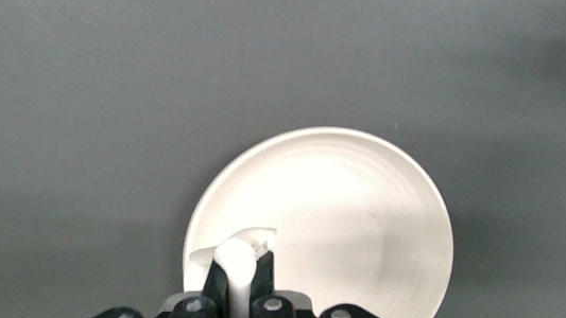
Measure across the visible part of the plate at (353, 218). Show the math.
True span ≈ 18.6 cm
Opposite edges: (202, 197), (453, 247)
Apparent span = √((453 − 202)² + (247 − 197)²) = 256 px
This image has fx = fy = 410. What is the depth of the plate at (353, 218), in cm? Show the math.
Depth = focal length × true span ÷ apparent span = 410 × 18.6 ÷ 256 = 29.8 cm
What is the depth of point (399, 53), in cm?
31.2
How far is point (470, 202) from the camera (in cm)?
33.3
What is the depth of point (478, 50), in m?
0.32
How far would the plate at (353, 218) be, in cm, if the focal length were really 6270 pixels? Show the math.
Depth = focal length × true span ÷ apparent span = 6270 × 18.6 ÷ 256 = 455.6 cm
